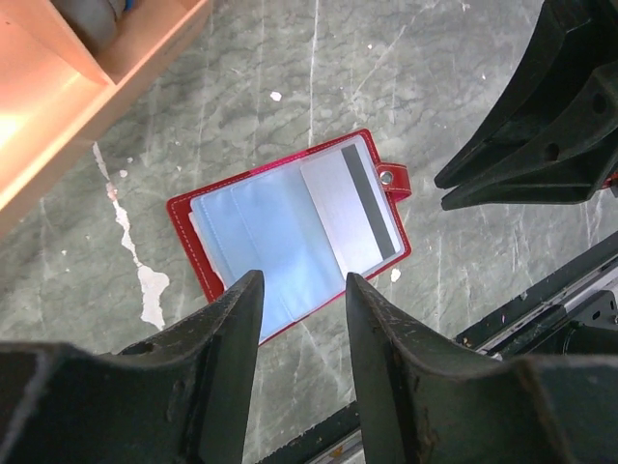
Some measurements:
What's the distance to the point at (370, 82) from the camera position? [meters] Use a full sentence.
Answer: Relative to the camera, the point at (370, 82) sits at a depth of 0.296 m.
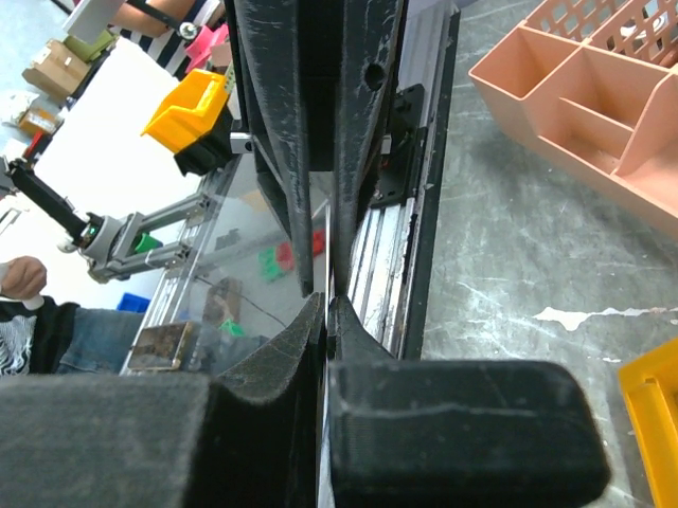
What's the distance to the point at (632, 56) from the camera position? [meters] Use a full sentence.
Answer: Relative to the camera, the point at (632, 56) sits at a depth of 0.356 m.
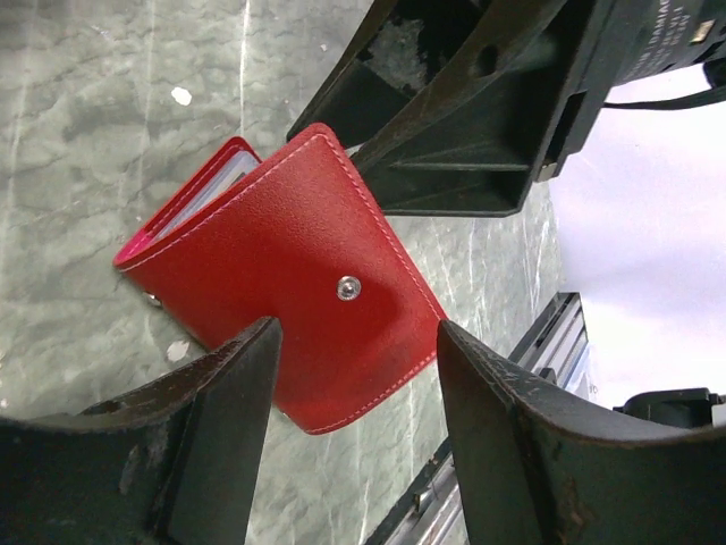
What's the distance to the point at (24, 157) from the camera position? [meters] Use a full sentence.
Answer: Relative to the camera, the point at (24, 157) sits at a depth of 0.126 m.
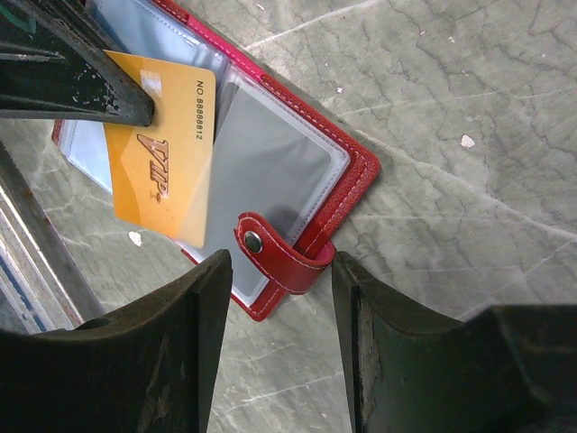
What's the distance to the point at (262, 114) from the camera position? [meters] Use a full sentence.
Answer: Relative to the camera, the point at (262, 114) sits at a depth of 0.138 m.
